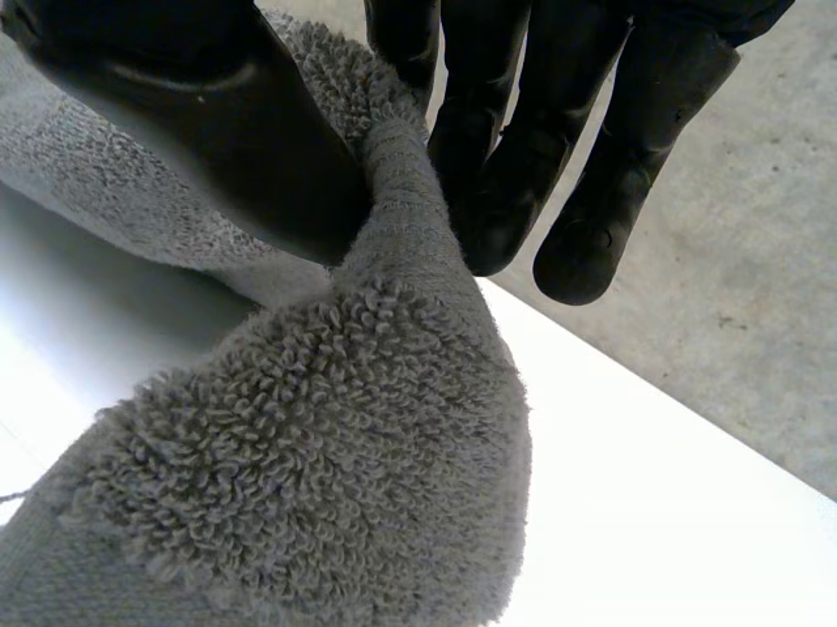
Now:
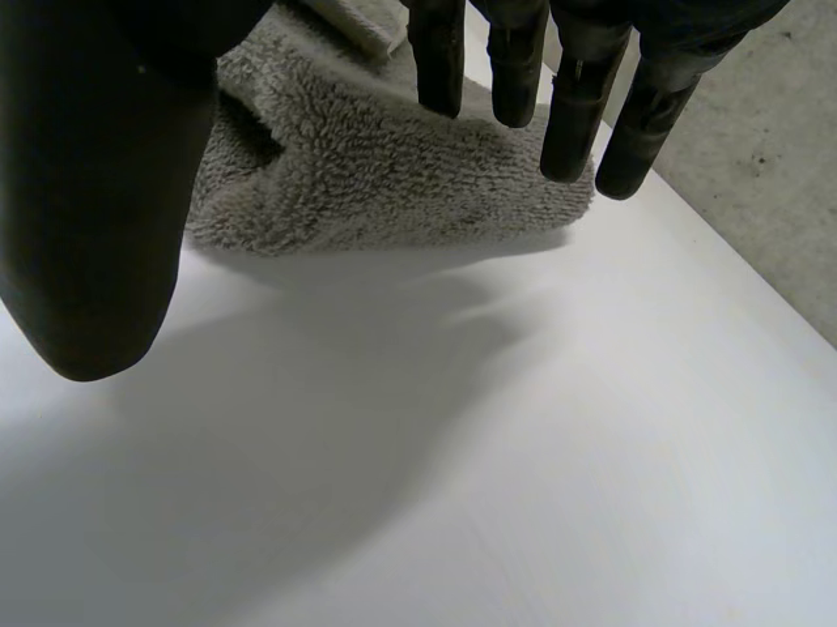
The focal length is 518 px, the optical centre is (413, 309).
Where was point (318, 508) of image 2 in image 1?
out of view
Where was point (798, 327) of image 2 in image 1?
[625, 380]
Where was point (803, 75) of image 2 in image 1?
[562, 181]
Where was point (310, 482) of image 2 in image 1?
out of view
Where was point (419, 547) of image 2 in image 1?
out of view
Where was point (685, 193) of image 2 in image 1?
[508, 286]
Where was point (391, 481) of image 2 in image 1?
out of view
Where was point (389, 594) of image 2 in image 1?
out of view
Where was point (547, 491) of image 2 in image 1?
out of view
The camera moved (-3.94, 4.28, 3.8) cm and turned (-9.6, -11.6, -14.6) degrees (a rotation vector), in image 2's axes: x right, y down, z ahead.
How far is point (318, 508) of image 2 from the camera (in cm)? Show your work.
Same point in image 1: out of view, so can't triangulate
Depth by eye ~ 18.8 cm
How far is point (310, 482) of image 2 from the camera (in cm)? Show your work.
Same point in image 1: out of view, so can't triangulate
Depth by eye ~ 19.2 cm
